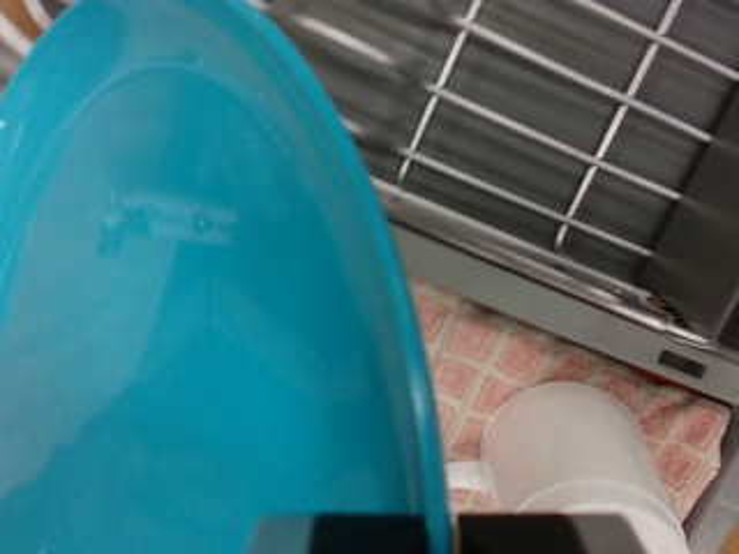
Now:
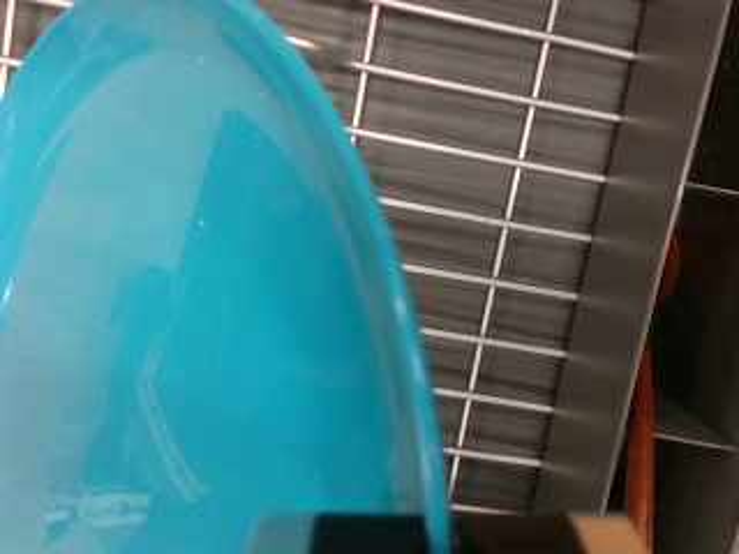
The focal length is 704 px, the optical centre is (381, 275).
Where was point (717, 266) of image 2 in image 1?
out of view
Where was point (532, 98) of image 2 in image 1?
out of view
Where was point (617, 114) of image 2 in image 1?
out of view
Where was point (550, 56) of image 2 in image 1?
out of view
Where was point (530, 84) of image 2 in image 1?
out of view
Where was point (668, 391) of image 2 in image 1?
out of view
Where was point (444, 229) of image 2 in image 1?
out of view
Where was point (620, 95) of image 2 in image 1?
out of view
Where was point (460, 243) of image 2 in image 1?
out of view
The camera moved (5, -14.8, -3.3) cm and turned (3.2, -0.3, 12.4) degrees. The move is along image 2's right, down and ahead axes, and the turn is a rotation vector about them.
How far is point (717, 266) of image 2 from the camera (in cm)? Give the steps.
Same point in image 1: out of view, so can't triangulate
Depth ~ 31.7 cm
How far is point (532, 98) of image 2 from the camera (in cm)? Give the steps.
Same point in image 1: out of view, so can't triangulate
Depth ~ 35.7 cm
